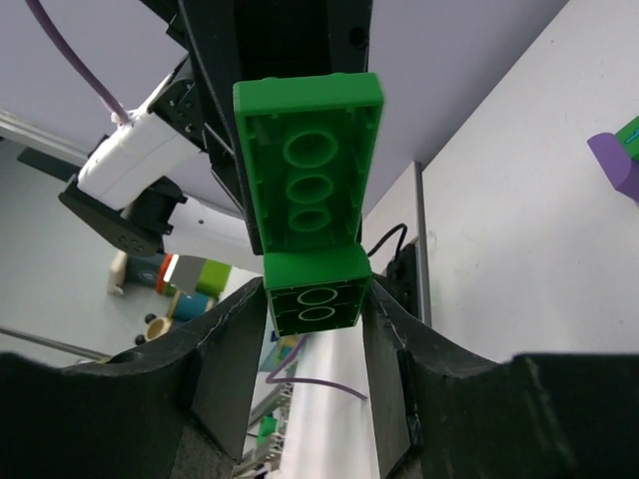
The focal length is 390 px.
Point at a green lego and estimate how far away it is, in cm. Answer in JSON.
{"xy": [307, 129], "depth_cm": 8.5}
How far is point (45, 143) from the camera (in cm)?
76.7
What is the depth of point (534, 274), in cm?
36.5
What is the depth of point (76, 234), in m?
2.664
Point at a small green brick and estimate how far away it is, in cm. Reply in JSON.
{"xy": [310, 299], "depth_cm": 12.7}
